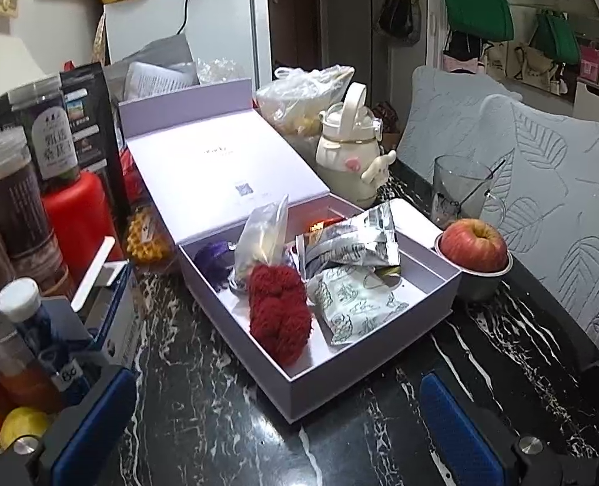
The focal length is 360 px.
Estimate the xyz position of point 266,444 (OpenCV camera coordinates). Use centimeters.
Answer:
(-2.4, 15.8, 25.1)

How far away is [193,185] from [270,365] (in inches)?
10.78

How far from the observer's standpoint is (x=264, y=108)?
581 millimetres

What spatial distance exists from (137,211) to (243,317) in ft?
0.757

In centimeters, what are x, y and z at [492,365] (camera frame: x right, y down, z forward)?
(19.6, 11.9, 30.9)

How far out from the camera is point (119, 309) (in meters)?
0.301

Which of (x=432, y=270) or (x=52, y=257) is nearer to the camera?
(x=52, y=257)

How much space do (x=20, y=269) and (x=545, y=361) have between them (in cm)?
52.1

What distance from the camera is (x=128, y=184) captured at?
470 mm

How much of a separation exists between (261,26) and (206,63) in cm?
33.2

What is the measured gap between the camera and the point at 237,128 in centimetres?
53.5

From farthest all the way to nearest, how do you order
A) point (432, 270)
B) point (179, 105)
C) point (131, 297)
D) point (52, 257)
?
point (179, 105), point (432, 270), point (131, 297), point (52, 257)

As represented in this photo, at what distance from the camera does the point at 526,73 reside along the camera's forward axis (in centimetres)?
189.1

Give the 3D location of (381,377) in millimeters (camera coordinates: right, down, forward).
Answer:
(76, 121, 307)

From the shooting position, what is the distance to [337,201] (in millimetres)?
482

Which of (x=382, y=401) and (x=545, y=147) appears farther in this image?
(x=545, y=147)

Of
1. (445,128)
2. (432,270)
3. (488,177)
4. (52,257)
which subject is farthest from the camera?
(445,128)

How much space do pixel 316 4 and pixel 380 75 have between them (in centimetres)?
131.0

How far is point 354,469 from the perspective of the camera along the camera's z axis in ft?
0.761

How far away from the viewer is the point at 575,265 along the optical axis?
17.69 inches

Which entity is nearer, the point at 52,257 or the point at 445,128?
the point at 52,257

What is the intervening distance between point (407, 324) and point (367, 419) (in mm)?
92

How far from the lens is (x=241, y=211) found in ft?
1.419
